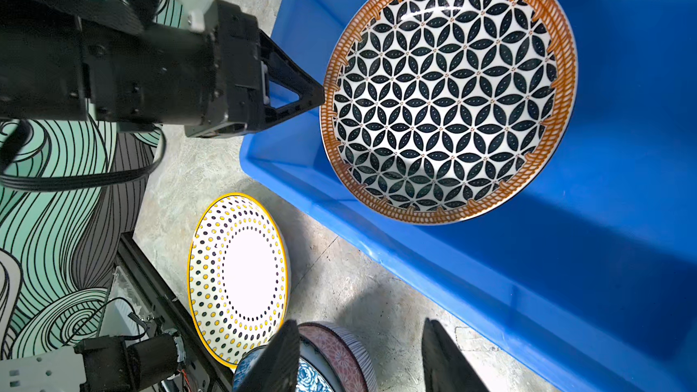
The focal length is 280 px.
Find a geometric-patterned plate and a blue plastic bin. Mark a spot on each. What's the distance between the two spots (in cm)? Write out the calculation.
Geometric-patterned plate: pixel (449, 83), depth ≈ 24.4 cm
Blue plastic bin: pixel (596, 281), depth ≈ 19.6 cm
Gap in the image plane ≈ 17.1 cm
Depth gap = 24.4 - 19.6 = 4.8 cm
Distance = √(gap in the image plane² + depth gap²) = √(17.1² + 4.8²) = 17.8 cm
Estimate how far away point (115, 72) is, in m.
0.140
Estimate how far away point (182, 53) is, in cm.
15.9
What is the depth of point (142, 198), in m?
0.624
